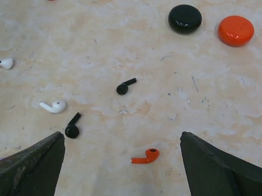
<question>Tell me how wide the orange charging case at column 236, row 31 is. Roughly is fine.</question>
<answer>48 millimeters</answer>
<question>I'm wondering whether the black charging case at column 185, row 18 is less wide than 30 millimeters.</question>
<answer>No</answer>
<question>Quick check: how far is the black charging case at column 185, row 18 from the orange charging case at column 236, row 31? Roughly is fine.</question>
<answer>73 millimeters</answer>
